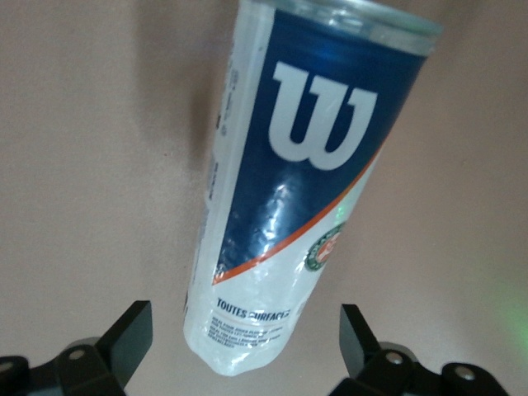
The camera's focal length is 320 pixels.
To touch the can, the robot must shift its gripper twenty-eight millimetres to the right, one hundred seven millimetres up and sixty millimetres back.
